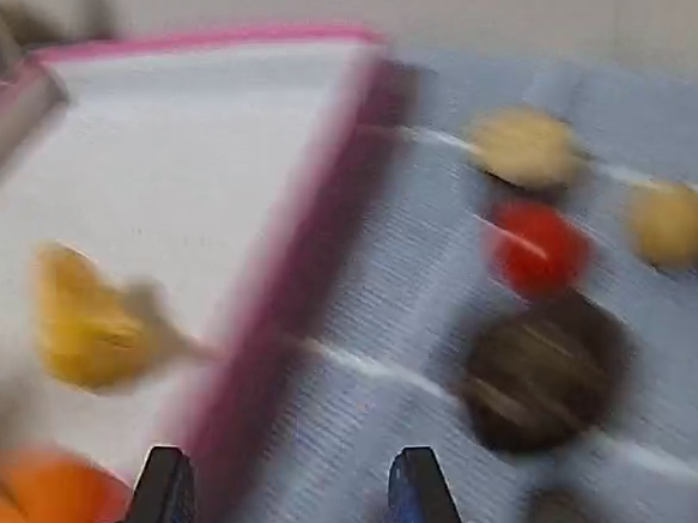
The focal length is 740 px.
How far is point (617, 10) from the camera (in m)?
0.278
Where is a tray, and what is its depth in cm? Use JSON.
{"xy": [305, 250], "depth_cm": 23.3}
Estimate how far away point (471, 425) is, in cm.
16.9
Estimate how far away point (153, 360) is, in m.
0.224
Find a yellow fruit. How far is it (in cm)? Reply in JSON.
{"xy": [84, 328], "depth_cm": 20.2}
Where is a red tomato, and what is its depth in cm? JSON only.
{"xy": [535, 247], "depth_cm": 19.4}
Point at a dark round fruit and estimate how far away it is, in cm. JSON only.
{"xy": [538, 376], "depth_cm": 16.1}
